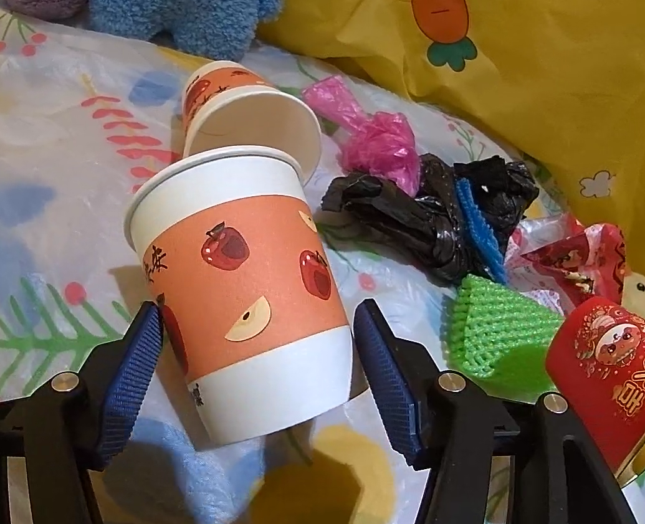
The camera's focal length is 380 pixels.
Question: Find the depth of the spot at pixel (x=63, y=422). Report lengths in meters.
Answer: 0.058 meters

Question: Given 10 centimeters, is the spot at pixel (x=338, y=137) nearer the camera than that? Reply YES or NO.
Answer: NO

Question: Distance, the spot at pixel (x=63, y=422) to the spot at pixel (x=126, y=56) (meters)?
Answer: 0.258 meters

